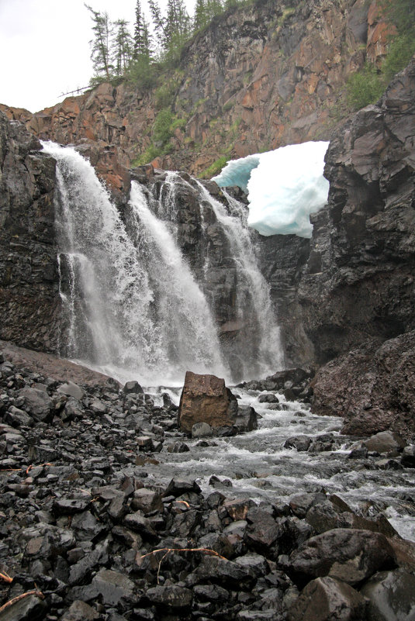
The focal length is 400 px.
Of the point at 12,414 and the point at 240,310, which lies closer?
the point at 12,414

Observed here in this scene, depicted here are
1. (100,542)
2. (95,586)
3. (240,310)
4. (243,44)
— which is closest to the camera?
(95,586)

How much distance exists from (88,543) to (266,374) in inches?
667

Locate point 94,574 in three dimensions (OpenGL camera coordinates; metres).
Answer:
(-0.94, -2.19, -3.32)

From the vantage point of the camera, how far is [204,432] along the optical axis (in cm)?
946

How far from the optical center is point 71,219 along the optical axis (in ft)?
57.8

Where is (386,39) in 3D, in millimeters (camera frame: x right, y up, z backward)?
(10562, 16003, -23594)

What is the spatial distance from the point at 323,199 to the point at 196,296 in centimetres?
765

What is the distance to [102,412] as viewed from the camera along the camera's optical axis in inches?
371

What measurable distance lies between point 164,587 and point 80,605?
0.63 metres

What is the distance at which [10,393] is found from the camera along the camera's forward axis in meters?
8.77

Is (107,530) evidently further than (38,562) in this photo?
Yes

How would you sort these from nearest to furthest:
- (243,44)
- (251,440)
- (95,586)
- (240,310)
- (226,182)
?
(95,586)
(251,440)
(240,310)
(226,182)
(243,44)

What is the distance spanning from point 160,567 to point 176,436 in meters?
5.94

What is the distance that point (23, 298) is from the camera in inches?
567

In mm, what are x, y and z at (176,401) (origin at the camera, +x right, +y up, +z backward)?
(-1017, -3001, -13125)

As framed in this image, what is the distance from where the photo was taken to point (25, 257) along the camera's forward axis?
14844 millimetres

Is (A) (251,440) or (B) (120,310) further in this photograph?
(B) (120,310)

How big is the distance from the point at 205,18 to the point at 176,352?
3776 centimetres

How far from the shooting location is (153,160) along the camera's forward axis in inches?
1368

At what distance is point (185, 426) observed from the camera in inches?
384

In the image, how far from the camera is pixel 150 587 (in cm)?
325

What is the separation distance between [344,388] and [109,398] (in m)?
6.92
